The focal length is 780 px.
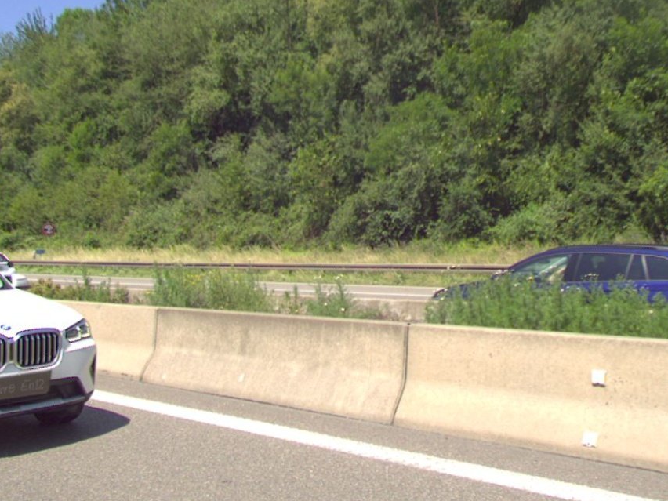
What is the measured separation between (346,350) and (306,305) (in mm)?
2179

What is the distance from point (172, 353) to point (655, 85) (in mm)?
29801

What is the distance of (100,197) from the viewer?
210ft

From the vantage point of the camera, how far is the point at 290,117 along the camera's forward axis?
55.2m

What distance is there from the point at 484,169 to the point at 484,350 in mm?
31665

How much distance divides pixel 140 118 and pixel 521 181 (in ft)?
121

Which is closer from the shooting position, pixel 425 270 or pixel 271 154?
pixel 425 270

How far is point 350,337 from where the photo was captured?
6.97m

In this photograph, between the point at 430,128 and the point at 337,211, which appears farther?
the point at 337,211

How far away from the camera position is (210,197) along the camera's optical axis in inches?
2167

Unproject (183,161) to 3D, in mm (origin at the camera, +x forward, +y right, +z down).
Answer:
(58117, -11257, -6504)

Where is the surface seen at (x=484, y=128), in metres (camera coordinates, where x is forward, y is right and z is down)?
(36.83, 7.09, -5.59)

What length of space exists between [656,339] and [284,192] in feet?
150

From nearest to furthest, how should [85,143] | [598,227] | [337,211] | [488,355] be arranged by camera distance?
[488,355] → [598,227] → [337,211] → [85,143]

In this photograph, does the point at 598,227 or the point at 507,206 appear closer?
the point at 598,227

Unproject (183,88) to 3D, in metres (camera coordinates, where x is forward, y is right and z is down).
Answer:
(61.68, -11.96, -12.49)

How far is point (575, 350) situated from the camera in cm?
562

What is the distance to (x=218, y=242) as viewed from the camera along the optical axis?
50.6 meters

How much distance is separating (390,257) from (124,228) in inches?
1072

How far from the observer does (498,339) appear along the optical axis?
605 centimetres

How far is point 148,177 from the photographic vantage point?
5771 cm

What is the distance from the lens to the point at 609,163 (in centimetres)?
3254

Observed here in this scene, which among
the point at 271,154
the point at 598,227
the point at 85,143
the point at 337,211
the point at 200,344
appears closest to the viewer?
the point at 200,344
